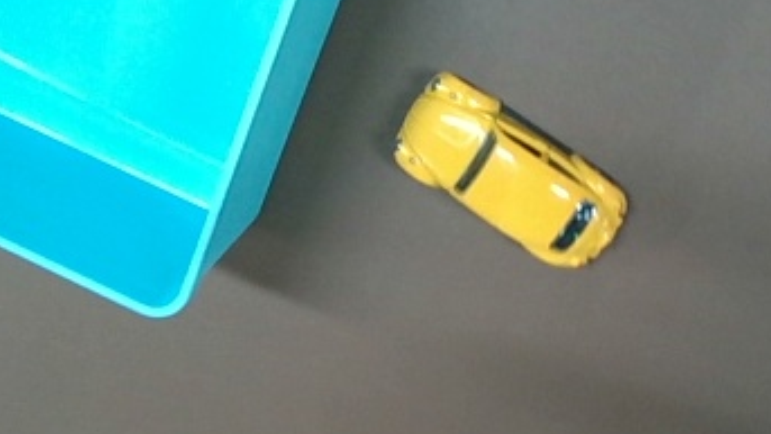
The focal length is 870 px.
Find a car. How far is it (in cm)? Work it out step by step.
Pixel: (509, 199)
Opposite edges: (410, 110), (612, 241)
Size in the image = √((612 - 410)² + (241 - 110)²) = 241 px
True size ≈ 10.5 cm
Distance = focal length × true size / size in the image = 870 × 10.5 / 241 = 37.9 cm
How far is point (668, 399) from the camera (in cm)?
42.7
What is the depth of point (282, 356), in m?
0.437
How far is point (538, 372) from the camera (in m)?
0.428
